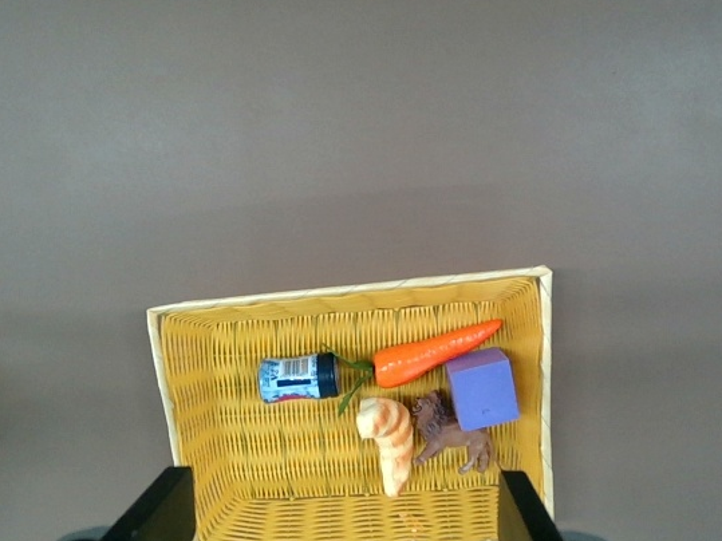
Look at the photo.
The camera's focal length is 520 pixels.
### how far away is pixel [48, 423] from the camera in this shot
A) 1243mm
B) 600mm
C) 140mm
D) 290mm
B) 600mm

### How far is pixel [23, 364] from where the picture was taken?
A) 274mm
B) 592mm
B) 592mm

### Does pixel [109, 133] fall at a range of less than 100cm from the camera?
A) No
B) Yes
B) Yes

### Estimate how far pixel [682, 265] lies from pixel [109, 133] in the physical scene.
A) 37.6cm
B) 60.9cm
B) 60.9cm

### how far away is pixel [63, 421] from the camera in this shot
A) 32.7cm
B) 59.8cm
B) 59.8cm

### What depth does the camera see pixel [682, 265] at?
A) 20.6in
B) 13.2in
A) 20.6in

